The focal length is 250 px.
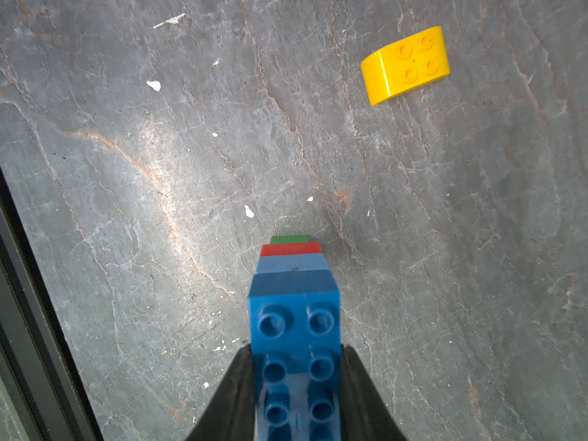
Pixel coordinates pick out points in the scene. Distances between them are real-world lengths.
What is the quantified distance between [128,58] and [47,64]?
60 millimetres

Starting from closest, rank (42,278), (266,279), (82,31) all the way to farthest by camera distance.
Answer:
(266,279) < (82,31) < (42,278)

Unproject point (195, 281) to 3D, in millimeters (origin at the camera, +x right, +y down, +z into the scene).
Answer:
(-88, 51, 223)

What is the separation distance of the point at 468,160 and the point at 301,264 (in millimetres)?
192

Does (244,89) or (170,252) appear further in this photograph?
(170,252)

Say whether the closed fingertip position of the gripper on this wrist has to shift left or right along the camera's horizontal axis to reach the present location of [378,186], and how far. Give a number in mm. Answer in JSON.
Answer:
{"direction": "right", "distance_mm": 72}

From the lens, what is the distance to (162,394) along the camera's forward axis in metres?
0.242

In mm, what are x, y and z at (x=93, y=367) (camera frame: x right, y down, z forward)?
(-189, 129, 234)

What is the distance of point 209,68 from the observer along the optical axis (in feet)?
0.630

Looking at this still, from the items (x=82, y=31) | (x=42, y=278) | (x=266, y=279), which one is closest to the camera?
(x=266, y=279)

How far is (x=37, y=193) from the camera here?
0.204 meters

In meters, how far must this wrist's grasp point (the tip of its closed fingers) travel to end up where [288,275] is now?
0.031

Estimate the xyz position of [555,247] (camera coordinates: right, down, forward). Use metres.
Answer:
(0.246, 0.024, 0.229)

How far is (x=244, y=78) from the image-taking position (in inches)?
7.65

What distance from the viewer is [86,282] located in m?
0.219

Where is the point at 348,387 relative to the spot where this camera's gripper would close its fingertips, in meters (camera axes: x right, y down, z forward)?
(0.015, -0.004, -0.021)

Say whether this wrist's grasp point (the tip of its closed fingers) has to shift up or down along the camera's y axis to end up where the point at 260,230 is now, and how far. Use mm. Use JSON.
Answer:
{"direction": "up", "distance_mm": 42}

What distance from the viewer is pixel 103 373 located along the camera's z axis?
236 mm

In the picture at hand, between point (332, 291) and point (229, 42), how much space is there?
0.633ft

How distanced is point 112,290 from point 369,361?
0.248 metres

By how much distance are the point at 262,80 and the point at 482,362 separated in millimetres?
325

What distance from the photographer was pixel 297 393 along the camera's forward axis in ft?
0.288

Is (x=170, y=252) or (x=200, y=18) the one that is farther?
(x=170, y=252)

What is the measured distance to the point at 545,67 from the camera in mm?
200

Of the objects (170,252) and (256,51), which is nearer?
(256,51)

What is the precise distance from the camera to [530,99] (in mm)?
205

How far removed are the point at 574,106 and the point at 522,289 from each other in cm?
15.5
